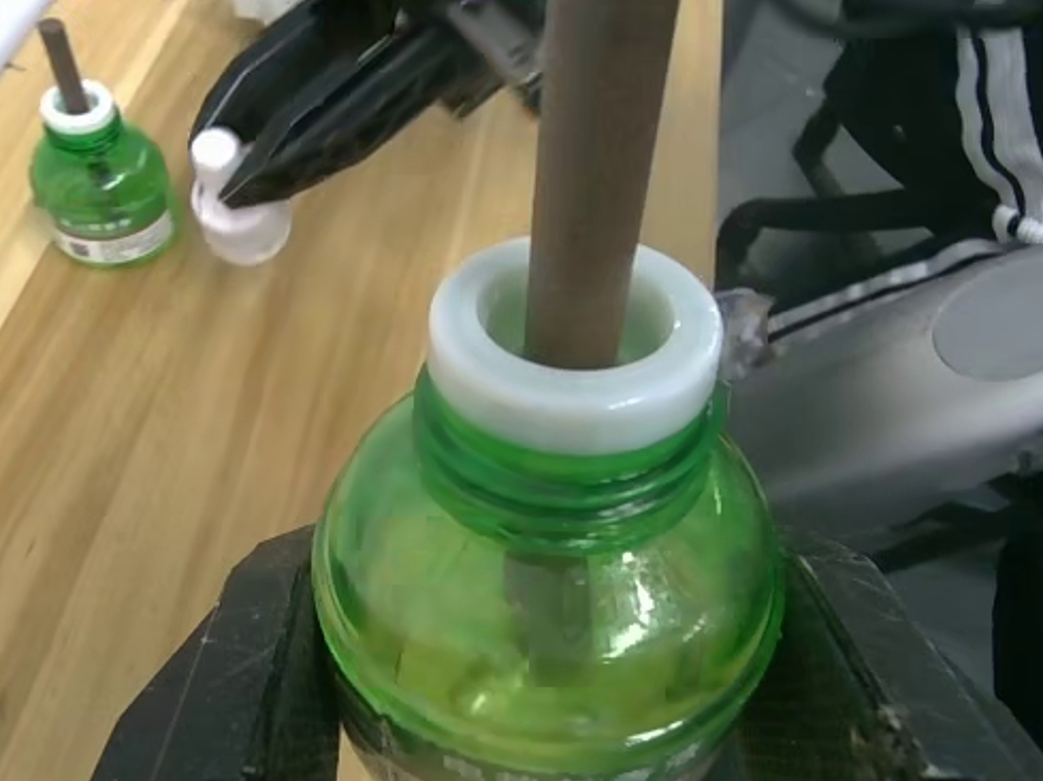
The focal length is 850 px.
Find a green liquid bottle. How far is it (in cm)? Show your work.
Position in the image: (99, 173)
Edge pixels: (86, 112), (116, 262)
Size in pixels = √((116 - 86)² + (262 - 112)²) = 153 px
Real size ≈ 5.2 cm
Depth = focal length · real size / size in pixels = 850 · 5.2 / 153 = 28.9 cm
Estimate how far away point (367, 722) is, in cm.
7.3
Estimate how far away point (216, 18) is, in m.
0.37
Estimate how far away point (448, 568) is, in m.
0.07
